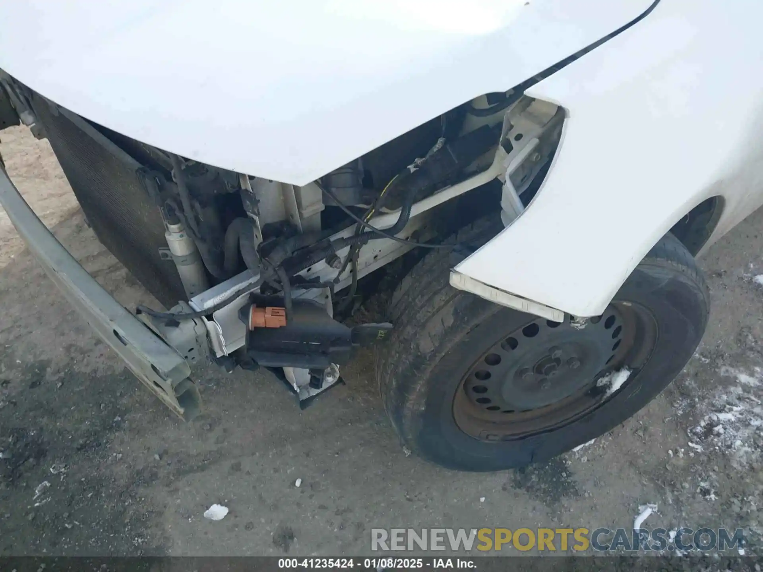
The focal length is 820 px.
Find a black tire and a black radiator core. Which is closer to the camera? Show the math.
Black tire: at (481, 325), depth ≈ 135.4 cm
Black radiator core: at (113, 200), depth ≈ 159.0 cm
Compare the depths: 135.4 < 159.0
Answer: black tire
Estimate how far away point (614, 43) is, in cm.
120.6
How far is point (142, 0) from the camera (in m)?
1.134
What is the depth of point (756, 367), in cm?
185.4
